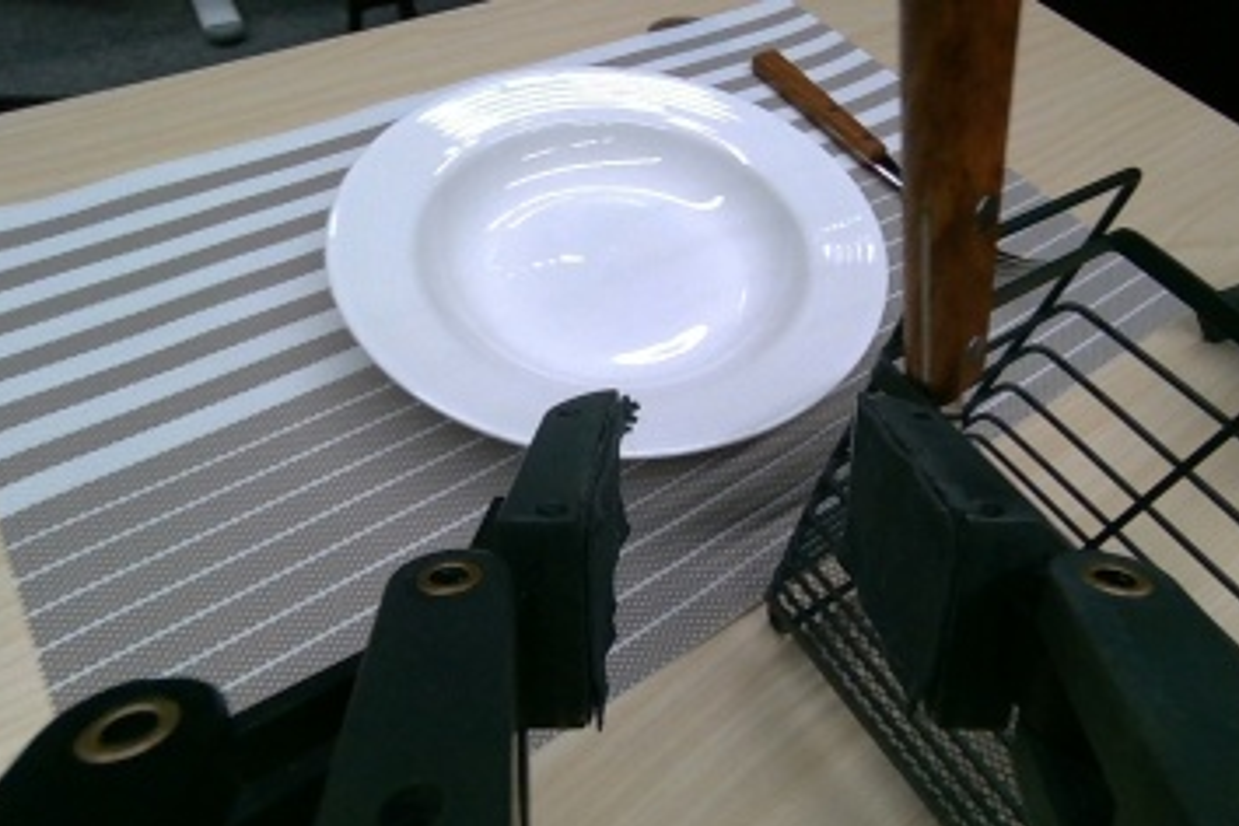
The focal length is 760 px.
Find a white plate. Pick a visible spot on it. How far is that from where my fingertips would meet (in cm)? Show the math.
Where the fingertips would meet: at (740, 470), depth ≈ 11.4 cm
White plate: at (610, 246), depth ≈ 32.1 cm
Forward = object depth - fingertip depth = 32.1 - 11.4 = 20.7 cm
Right of the fingertips ≈ -3.7 cm
Down from the fingertips ≈ -8.1 cm
Straight-line distance = √(forward² + right² + down²) = √(20.7² + (-3.7)² + (-8.1)²) = 22.5 cm
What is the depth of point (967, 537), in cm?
7.3
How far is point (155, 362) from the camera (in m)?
0.28
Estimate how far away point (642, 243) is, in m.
0.32
